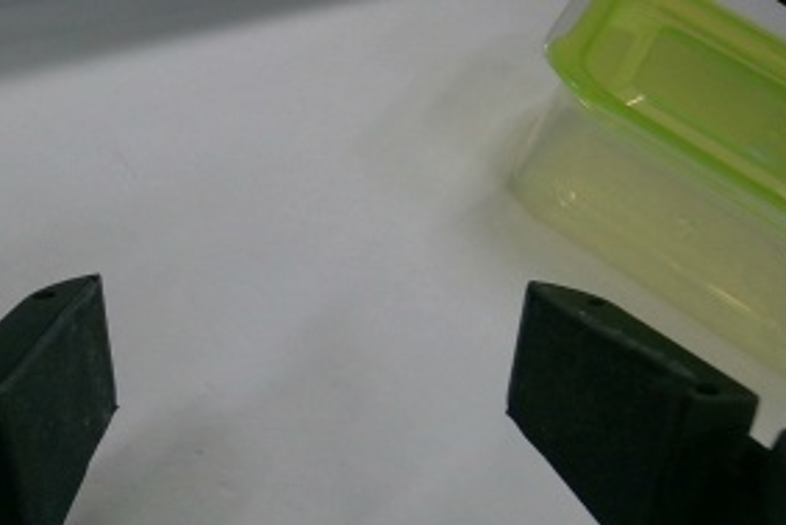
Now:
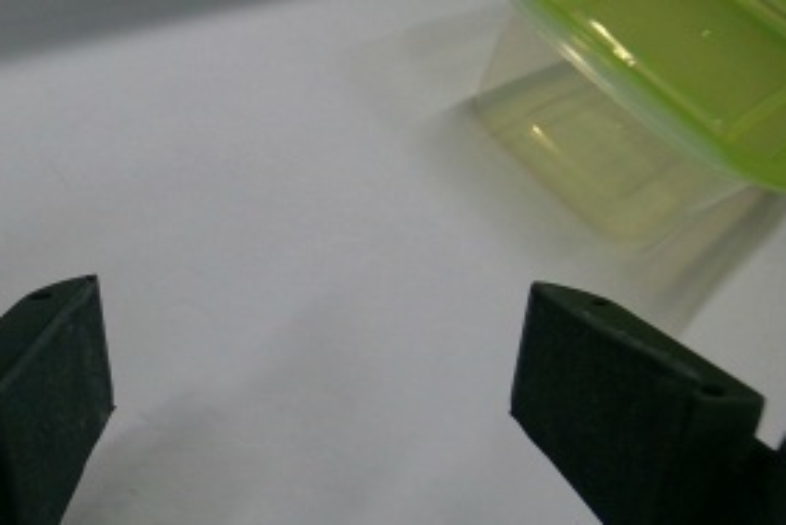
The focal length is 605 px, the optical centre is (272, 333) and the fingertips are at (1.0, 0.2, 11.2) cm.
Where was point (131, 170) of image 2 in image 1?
[157, 184]
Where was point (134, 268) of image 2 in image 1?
[155, 275]
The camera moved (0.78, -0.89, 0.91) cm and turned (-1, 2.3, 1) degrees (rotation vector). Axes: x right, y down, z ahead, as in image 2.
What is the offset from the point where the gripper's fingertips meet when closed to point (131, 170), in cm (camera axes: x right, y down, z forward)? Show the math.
Same point in image 1: (157, 184)
Lens distortion: small
With the camera's turn undone = (157, 184) rotated by (1, -2.3, -1) degrees = (128, 174)
Disparity in y = 174 - 170 = 4 px, too small to triangulate
Estimated depth ≈ 17.2 cm
Right of the camera = (x - centre x) · depth / focal length = (131 - 272) · 17.2 / 605 = -4.0 cm
Down from the camera = (y - centre y) · depth / focal length = (170 - 333) · 17.2 / 605 = -4.6 cm
From the fingertips = (right, down, depth) - fingertips = (-4.0, -4.6, 17.2) - (1.0, 0.2, 11.2) = (-5.0, -4.8, 6.0) cm
If I closed now, would that point be between the fingertips? no
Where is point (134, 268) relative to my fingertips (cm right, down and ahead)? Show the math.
Same point in image 1: (155, 275)
Lens distortion: small
With the camera's turn undone = (155, 275) rotated by (1, -2.3, -1) degrees = (128, 266)
Disparity in x = 128 - 134 = -6 px, too small to triangulate
Estimated depth ≈ 15.4 cm
Right of the camera = (x - centre x) · depth / focal length = (134 - 272) · 15.4 / 605 = -3.5 cm
Down from the camera = (y - centre y) · depth / focal length = (268 - 333) · 15.4 / 605 = -1.7 cm
From the fingertips = (right, down, depth) - fingertips = (-3.5, -1.7, 15.4) - (1.0, 0.2, 11.2) = (-4.5, -1.9, 4.2) cm
If I closed now, would that point be between the fingertips? no
